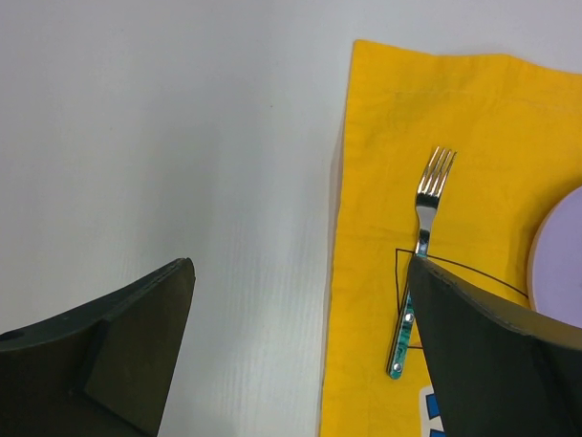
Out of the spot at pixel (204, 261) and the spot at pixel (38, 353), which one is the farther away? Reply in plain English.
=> The spot at pixel (204, 261), I'd say.
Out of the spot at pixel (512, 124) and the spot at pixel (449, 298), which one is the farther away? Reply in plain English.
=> The spot at pixel (512, 124), I'd say.
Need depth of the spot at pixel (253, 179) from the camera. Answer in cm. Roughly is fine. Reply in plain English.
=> Estimated at 33cm.
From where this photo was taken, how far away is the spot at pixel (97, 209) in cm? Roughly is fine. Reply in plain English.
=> 31cm, roughly.
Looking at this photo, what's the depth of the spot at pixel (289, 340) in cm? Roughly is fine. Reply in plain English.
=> I'd estimate 33cm.
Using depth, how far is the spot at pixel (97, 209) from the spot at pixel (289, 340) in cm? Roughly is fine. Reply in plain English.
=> It comes to 20cm.
